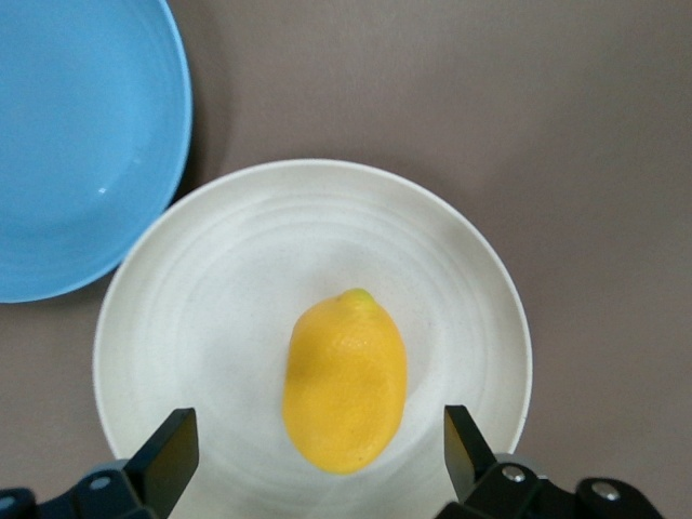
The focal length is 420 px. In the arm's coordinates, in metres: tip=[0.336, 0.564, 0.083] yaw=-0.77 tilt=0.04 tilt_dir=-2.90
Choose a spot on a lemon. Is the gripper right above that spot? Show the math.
Lemon: pixel (344, 381)
Going straight down, the gripper lands at: (326, 381)
Error right in the picture ≈ 0.008 m
Error up in the picture ≈ 0.001 m
Picture right, in the arm's axes = (cos(yaw), sin(yaw)) = (cos(-0.77), sin(-0.77)) = (0.718, -0.696)
Picture up, in the arm's axes = (-sin(yaw), cos(yaw)) = (0.696, 0.718)
Move = error right × picture right + error up × picture up = 0.008 × (0.718, -0.696) + 0.001 × (0.696, 0.718) = (0.006, -0.005) m
New position = tip + move = (0.336, 0.564) + (0.006, -0.005) = (0.342, 0.559) m
Distance to move = √(0.006² + (-0.005)²) = 0.008 m
Lined up (within 0.02 m)? 0.008 < 0.02, so yes
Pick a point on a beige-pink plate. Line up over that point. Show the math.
Beige-pink plate: pixel (217, 281)
Going straight down, the gripper lands at: (326, 381)
Error right in the picture ≈ -0.062 m
Error up in the picture ≈ 0.038 m
Picture right, in the arm's axes = (cos(yaw), sin(yaw)) = (cos(-0.77), sin(-0.77)) = (0.718, -0.696)
Picture up, in the arm's axes = (-sin(yaw), cos(yaw)) = (0.696, 0.718)
Move = error right × picture right + error up × picture up = -0.062 × (0.718, -0.696) + 0.038 × (0.696, 0.718) = (-0.018, 0.070) m
New position = tip + move = (0.336, 0.564) + (-0.018, 0.070) = (0.318, 0.634) m
Distance to move = √((-0.018)² + 0.070²) = 0.072 m
Lined up before the move (within 0.02 m)? 0.072 ≥ 0.02, so no
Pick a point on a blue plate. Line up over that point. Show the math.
Blue plate: pixel (76, 142)
Going straight down, the gripper lands at: (326, 381)
Error right in the picture ≈ -0.136 m
Error up in the picture ≈ 0.116 m
Picture right, in the arm's axes = (cos(yaw), sin(yaw)) = (cos(-0.77), sin(-0.77)) = (0.718, -0.696)
Picture up, in the arm's axes = (-sin(yaw), cos(yaw)) = (0.696, 0.718)
Move = error right × picture right + error up × picture up = -0.136 × (0.718, -0.696) + 0.116 × (0.696, 0.718) = (-0.017, 0.178) m
New position = tip + move = (0.336, 0.564) + (-0.017, 0.178) = (0.319, 0.742) m
Distance to move = √((-0.017)² + 0.178²) = 0.179 m
Lined up before the move (within 0.02 m)? 0.179 ≥ 0.02, so no
